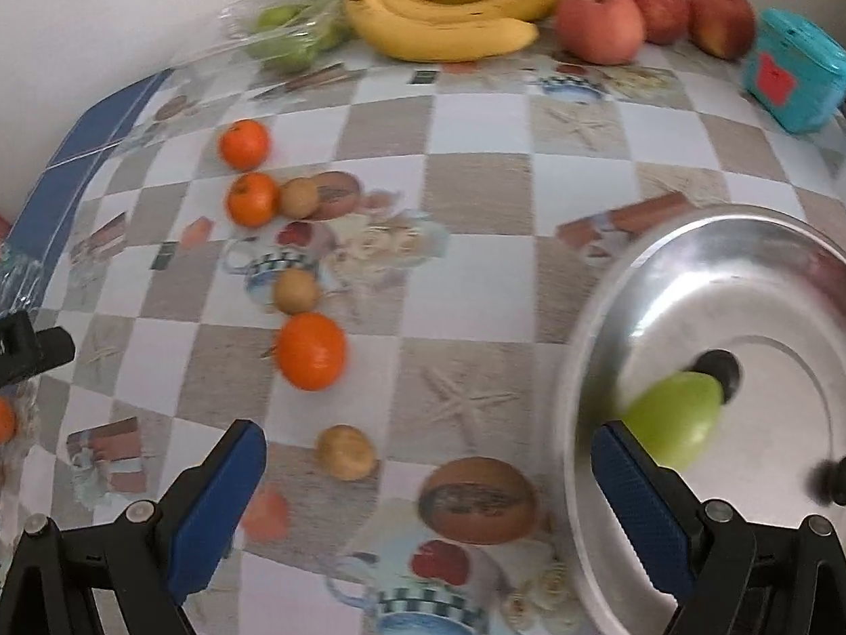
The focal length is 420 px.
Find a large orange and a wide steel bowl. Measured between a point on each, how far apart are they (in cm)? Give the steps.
Large orange: at (309, 349), depth ≈ 17.9 cm
Wide steel bowl: at (749, 281), depth ≈ 17.8 cm
Difference in the image plane ≈ 23.3 cm
Depth difference = 17.9 - 17.8 = 0.1 cm
Straight-line distance = √(difference in the image plane² + depth difference²) = √(23.3² + 0.1²) = 23.3 cm
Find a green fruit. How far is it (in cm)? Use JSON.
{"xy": [673, 419], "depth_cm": 13.6}
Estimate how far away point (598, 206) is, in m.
0.218
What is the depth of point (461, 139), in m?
0.255
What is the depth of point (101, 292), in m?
0.268
